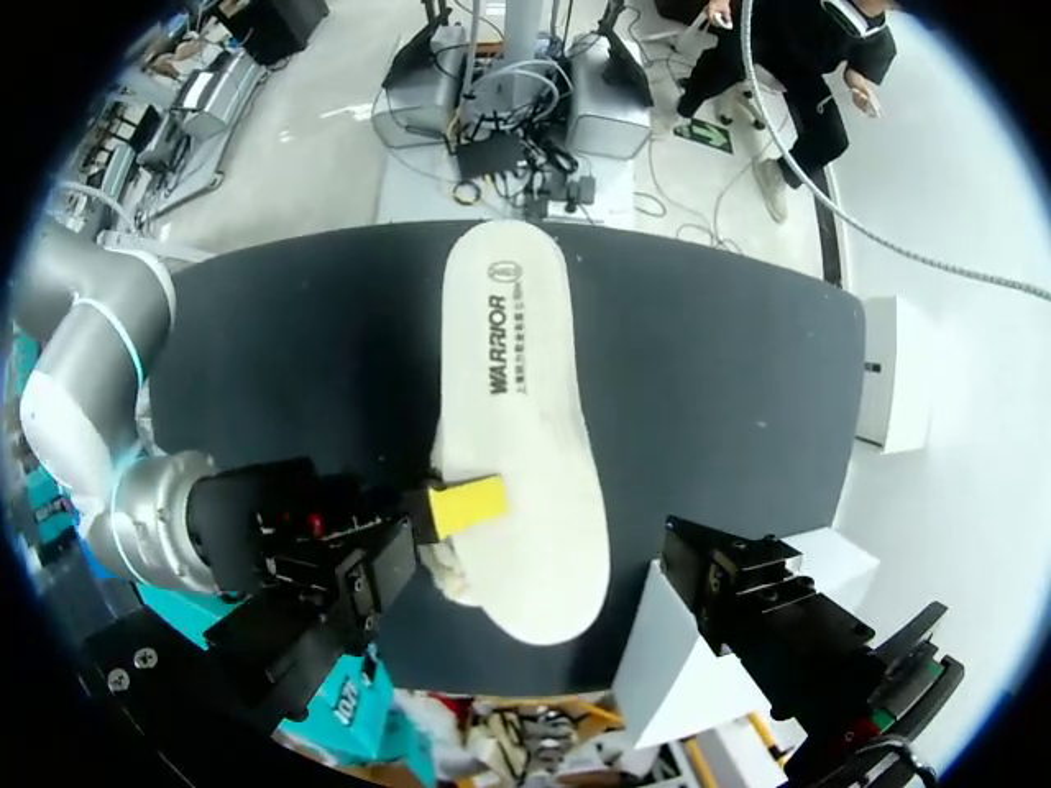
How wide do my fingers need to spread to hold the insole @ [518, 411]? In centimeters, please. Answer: around 7.5 cm
